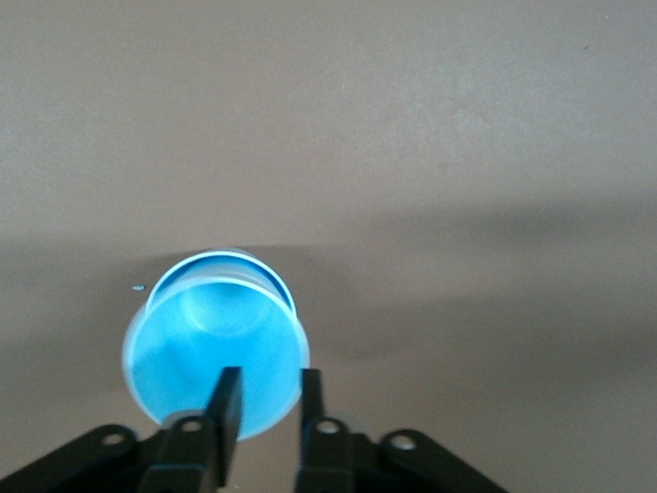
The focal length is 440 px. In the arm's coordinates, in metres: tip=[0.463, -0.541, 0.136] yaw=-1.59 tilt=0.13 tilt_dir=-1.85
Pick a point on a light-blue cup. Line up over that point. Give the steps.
Light-blue cup: pixel (220, 312)
Where the gripper would land: (258, 316)
Gap right in the picture ≈ -0.025 m
Gap up in the picture ≈ 0.004 m
Picture right, in the arm's axes = (cos(yaw), sin(yaw)) = (cos(-1.59), sin(-1.59)) = (-0.019, -1.000)
Picture up, in the arm's axes = (-sin(yaw), cos(yaw)) = (1.000, -0.019)
Move = gap right * picture right + gap up * picture up = -0.025 * (-0.019, -1.000) + 0.004 * (1.000, -0.019) = (0.004, 0.025) m
Goal = tip + move = (0.463, -0.541) + (0.004, 0.025) = (0.467, -0.516) m
Length of the move = sqrt(0.004^2 + 0.025^2) = 0.025 m
Lined up before the move (within 0.02 m)? 0.025 >= 0.02, so no
